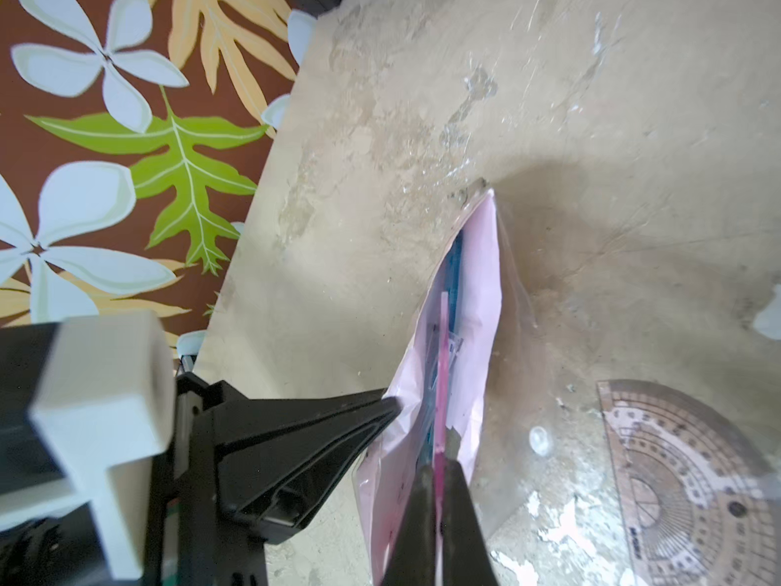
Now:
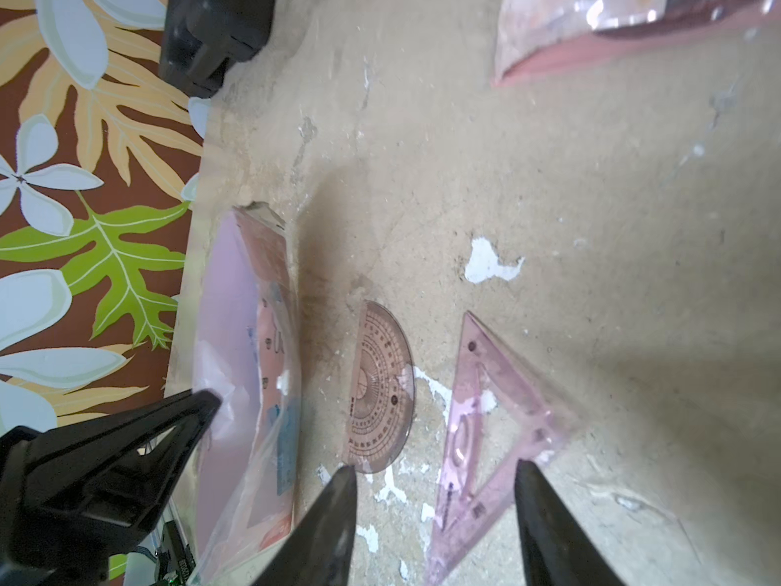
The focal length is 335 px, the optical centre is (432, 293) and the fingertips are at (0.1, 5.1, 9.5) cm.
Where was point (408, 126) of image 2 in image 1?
[670, 116]
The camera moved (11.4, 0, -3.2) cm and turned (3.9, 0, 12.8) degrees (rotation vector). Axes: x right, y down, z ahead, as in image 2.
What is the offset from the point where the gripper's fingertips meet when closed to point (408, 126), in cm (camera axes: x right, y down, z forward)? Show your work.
In image 1: (670, 116)
Lens distortion: small
Without the rotation = (670, 116) rotated by (-3.9, 0, -12.8) degrees = (620, 98)
Parallax in x = 620 - 408 = 212 px
Pixels from centre = 620 - 432 = 188 px
Depth = (focal length × move right - pixels from centre × move ahead) / parallax = (335 × 11.4 - 188 × (-3.2)) / 212 = (3819 - (-601.6)) / 212 = 4420.6 / 212 = 20.9 cm
Right of the camera ≈ -1.5 cm
Down from the camera ≈ -9.7 cm
From the fingertips = (right, down, depth) - fingertips = (-1.5, -9.7, 20.9) - (0.1, 5.1, 9.5) = (-1.6, -14.8, 11.4) cm
Between the fingers? no
